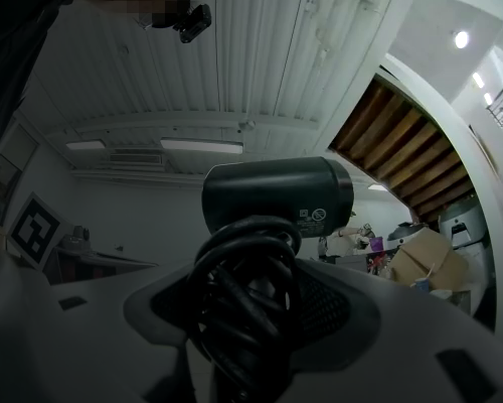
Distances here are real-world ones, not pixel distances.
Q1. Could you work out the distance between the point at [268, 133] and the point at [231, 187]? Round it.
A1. It comes to 2.3 m.

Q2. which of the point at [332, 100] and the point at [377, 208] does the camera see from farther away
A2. The point at [377, 208].

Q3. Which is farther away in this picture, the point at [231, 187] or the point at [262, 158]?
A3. I'd go with the point at [262, 158].

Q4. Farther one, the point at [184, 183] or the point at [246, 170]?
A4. That's the point at [184, 183].

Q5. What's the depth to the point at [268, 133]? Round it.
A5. About 2.1 m from the camera.

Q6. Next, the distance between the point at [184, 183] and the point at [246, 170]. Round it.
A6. That's roughly 3.2 m.

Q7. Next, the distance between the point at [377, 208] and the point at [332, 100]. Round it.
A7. About 3.4 m, straight-line.

